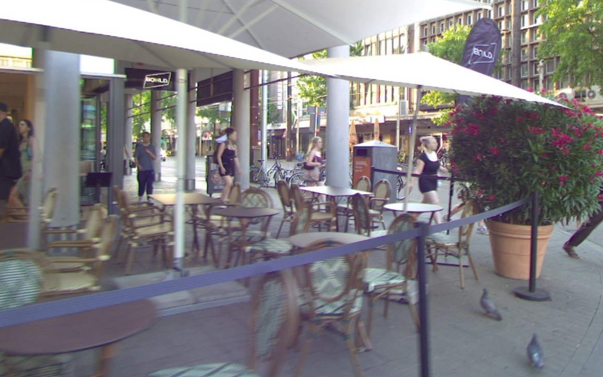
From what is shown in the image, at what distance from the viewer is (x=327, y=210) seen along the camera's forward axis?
286 inches

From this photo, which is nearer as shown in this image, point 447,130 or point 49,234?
point 447,130

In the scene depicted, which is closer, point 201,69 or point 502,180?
point 502,180

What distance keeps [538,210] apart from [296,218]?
11.4 feet

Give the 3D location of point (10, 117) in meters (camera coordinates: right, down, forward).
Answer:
(-3.97, -0.95, 7.15)

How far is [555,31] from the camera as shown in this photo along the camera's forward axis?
899 inches

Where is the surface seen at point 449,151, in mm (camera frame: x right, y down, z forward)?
(1700, -404, 5739)

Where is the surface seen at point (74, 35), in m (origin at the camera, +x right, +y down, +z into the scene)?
(-2.68, -1.75, 6.06)

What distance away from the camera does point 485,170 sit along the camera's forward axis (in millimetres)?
5347

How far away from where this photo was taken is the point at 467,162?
539 centimetres

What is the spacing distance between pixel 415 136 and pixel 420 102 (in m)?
0.33

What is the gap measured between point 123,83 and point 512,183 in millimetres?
10730

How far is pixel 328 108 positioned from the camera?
28.8 ft

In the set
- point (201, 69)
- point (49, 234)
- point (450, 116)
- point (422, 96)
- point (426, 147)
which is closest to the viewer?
point (422, 96)

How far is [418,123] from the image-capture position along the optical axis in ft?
15.5

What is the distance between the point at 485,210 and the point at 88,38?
507cm

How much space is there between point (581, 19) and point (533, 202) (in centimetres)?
2205

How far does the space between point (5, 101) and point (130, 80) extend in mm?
6254

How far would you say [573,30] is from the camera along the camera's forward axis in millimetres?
20675

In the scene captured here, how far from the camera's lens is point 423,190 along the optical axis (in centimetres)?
831

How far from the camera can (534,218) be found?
18.4 feet

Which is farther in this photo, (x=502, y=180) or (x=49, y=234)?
(x=49, y=234)

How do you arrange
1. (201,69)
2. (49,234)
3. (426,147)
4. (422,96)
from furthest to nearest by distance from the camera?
(201,69) → (426,147) → (49,234) → (422,96)
